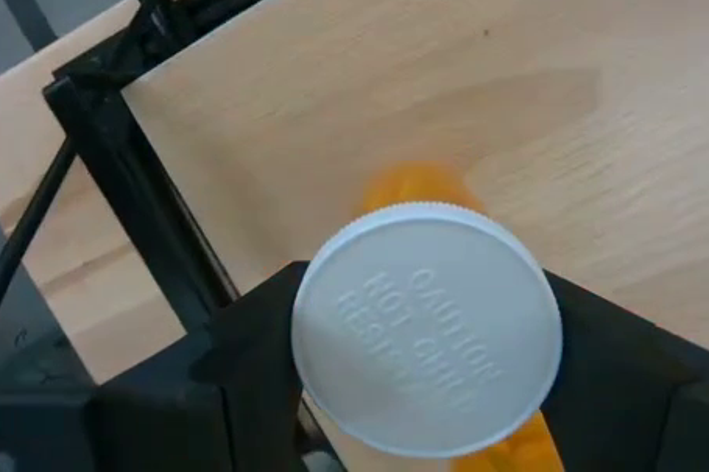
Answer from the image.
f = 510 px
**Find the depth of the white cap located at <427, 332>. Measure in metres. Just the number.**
0.082

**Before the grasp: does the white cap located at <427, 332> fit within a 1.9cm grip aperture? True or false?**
false

